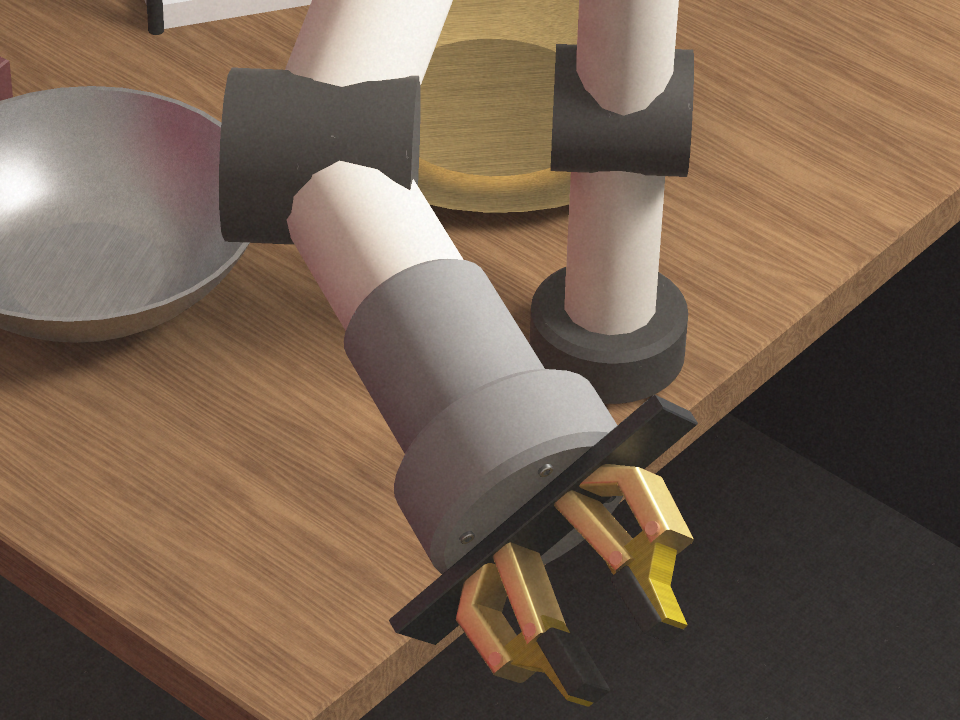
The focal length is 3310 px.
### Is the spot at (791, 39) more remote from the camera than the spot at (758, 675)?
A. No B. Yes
A. No

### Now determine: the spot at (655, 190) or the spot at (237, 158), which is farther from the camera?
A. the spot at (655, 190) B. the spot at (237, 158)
A. the spot at (655, 190)

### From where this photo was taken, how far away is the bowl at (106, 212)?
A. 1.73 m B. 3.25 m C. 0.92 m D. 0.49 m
A. 1.73 m

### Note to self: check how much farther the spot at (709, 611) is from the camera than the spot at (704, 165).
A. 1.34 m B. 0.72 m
B. 0.72 m

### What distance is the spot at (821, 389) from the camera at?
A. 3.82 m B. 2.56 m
B. 2.56 m

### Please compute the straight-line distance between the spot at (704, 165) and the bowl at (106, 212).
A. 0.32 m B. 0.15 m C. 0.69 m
A. 0.32 m

